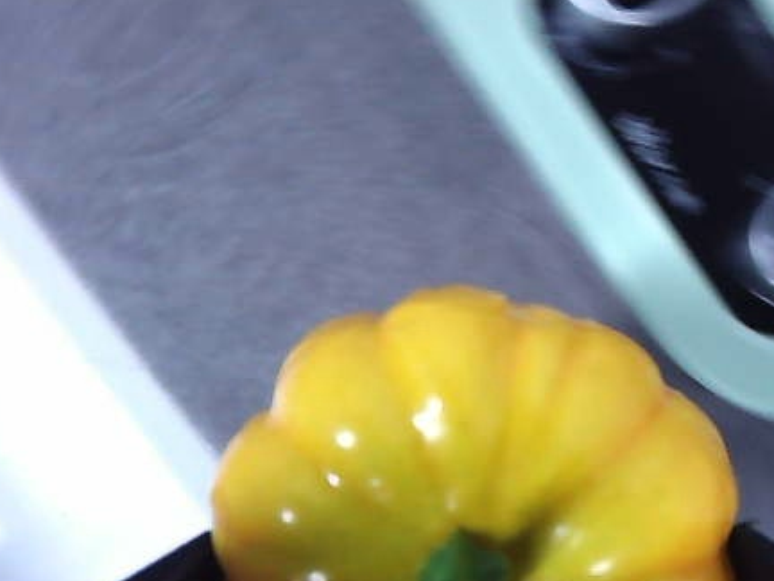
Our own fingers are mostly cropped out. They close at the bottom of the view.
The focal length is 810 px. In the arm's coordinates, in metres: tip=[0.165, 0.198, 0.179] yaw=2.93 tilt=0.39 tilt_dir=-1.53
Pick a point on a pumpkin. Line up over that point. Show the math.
Pumpkin: at (479, 535)
Spot straight below the gripper: (479, 555)
Offset right in the image ≈ 0.001 m
Offset up in the image ≈ 0.007 m
Image right, in the arm's axes = (cos(yaw), sin(yaw)) = (cos(2.93), sin(2.93)) = (-0.978, 0.210)
Image up, in the arm's axes = (-sin(yaw), cos(yaw)) = (-0.210, -0.978)
Move = offset right × image right + offset up × image up = 0.001 × (-0.978, 0.210) + 0.007 × (-0.210, -0.978) = (-0.002, -0.007) m
Target = tip + move = (0.165, 0.198) + (-0.002, -0.007) = (0.163, 0.191) m
Distance to move = √((-0.002)² + (-0.007)²) = 0.007 m
Already lined up (within 0.02 m)? 0.007 < 0.02, so yes
